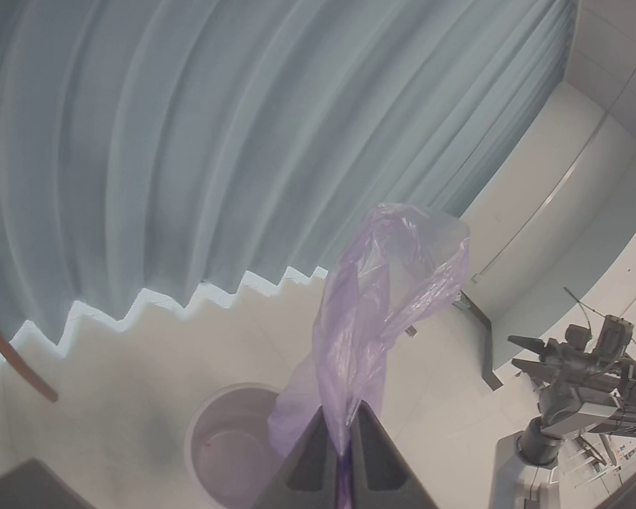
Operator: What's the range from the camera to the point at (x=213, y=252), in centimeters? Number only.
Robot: 67.2
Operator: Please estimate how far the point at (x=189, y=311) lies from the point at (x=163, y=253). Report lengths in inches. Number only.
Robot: 8.7
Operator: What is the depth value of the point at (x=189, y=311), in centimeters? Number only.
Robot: 65.3
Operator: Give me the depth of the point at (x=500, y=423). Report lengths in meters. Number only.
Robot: 0.848
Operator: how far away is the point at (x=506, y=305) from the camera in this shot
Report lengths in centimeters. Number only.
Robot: 187.2
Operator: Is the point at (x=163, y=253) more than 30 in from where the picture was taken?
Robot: Nope.
